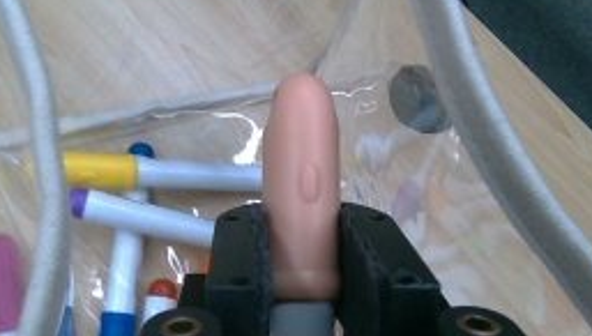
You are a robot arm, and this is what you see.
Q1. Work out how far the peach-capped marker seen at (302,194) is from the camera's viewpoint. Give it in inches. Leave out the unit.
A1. 4.0

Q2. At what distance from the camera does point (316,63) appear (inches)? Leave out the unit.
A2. 12.6

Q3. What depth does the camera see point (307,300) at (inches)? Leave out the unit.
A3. 3.6

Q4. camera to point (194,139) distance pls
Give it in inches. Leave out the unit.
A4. 11.2

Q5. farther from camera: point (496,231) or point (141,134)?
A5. point (496,231)

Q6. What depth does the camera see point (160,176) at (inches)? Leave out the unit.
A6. 9.6

